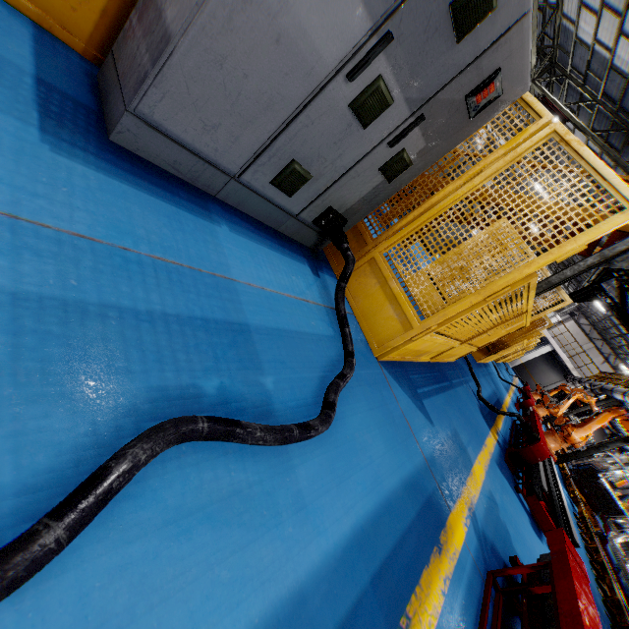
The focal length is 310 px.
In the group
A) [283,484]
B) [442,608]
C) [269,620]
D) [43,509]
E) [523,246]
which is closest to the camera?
[43,509]

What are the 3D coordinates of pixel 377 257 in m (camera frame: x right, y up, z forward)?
(0.64, 0.58, 3.20)

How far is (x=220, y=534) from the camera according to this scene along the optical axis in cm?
107

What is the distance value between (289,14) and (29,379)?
1.83 m

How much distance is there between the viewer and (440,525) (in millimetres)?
2328

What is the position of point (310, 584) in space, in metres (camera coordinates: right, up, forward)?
(-0.02, -1.06, 1.23)

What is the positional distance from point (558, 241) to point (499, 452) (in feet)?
19.6

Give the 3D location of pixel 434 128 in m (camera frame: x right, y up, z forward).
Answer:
(0.93, 1.44, 2.43)

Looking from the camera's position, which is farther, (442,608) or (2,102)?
(442,608)

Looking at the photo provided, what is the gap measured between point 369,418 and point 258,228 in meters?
1.71

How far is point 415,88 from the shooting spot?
2.07 metres

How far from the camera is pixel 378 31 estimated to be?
1687mm

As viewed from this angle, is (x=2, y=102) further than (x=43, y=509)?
Yes

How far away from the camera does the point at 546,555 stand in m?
2.94

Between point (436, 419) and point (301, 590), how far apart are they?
9.23ft

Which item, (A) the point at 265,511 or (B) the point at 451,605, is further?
(B) the point at 451,605

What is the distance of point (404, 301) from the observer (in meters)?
2.99

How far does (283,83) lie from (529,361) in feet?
124

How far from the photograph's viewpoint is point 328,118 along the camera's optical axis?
2.02 meters

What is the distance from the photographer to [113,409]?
1009 mm

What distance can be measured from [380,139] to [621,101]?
1689 cm

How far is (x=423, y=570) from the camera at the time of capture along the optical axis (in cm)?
186

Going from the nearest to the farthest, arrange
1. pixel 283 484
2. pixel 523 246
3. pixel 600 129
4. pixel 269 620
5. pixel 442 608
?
pixel 269 620, pixel 283 484, pixel 442 608, pixel 523 246, pixel 600 129
